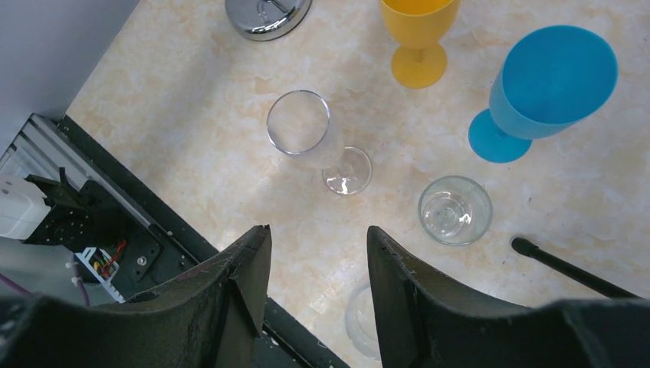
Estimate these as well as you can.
Operator: Suppose the yellow goblet at pixel (x=418, y=19) was accidentally set down in the black rod at pixel (x=524, y=247)'s spot. To return it, should it go right or left in this view?
1. right 2. left
Robot: 2. left
Operator: Loading items starting from the right side of the image, is the black rod at pixel (x=524, y=247) loaded before or after the yellow goblet at pixel (x=418, y=19)?
1. after 2. before
Robot: 2. before
Operator: Ignoring the half of the frame that the blue goblet at pixel (x=553, y=83) is in, which half remains to look at, right or left?
1. left 2. right
Robot: 1. left
Operator: Sorting the black rod at pixel (x=524, y=247) and the yellow goblet at pixel (x=418, y=19) by pixel row counted from the top, smallest first, which ends up first in the list: the black rod at pixel (x=524, y=247) or the yellow goblet at pixel (x=418, y=19)?
1. the yellow goblet 2. the black rod
Robot: 1. the yellow goblet
